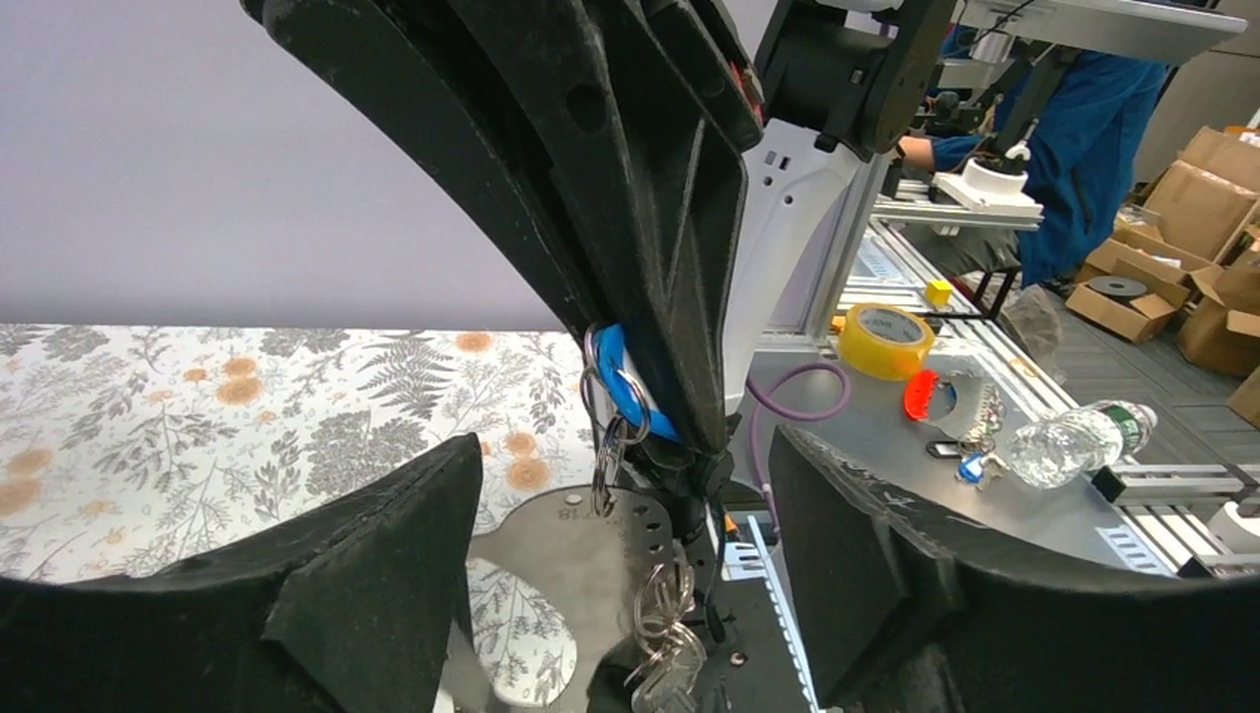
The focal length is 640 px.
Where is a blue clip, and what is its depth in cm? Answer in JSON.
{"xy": [609, 340], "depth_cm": 13.1}
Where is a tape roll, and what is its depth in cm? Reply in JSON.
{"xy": [886, 340], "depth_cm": 75.4}
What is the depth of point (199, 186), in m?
0.632
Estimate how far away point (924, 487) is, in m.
0.628
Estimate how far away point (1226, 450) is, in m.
2.075
